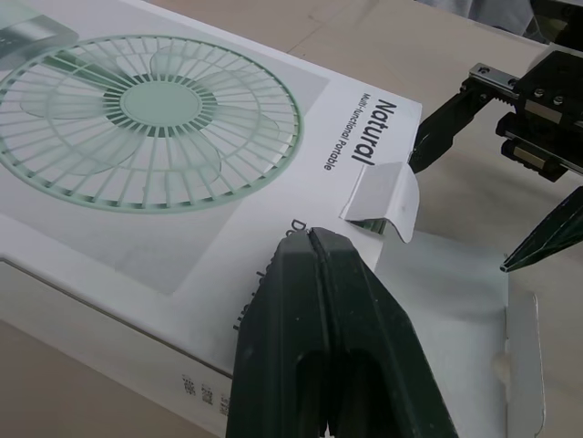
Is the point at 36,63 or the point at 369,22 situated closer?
the point at 36,63

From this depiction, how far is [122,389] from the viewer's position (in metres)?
0.139

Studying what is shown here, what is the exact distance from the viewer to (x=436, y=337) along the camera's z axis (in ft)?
0.597

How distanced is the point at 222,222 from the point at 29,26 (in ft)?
0.452

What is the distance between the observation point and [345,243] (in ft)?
0.303

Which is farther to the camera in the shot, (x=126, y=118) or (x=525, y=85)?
(x=525, y=85)

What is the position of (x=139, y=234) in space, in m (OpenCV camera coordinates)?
(-0.042, 0.004, 0.098)

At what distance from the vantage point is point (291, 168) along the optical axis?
126 mm

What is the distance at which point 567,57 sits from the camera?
176mm

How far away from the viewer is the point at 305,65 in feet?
0.581

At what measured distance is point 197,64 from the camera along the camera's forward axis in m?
0.159

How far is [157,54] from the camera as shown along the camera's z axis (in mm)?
158

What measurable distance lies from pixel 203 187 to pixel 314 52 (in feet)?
1.041

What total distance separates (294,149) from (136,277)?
0.236 feet

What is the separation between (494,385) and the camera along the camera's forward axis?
17.0 centimetres

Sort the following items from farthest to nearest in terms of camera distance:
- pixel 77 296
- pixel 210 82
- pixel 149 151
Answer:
pixel 210 82 → pixel 149 151 → pixel 77 296

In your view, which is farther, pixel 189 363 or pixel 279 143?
pixel 279 143

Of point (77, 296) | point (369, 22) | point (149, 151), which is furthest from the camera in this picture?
point (369, 22)

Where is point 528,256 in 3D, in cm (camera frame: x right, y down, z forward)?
(10.6, 1.7, 15.7)

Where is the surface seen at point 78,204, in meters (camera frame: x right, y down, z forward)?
(-0.060, -0.004, 0.100)

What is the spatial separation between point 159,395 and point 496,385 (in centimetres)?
15.5

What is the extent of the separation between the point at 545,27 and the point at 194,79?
169mm

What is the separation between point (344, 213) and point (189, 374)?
6.6 cm
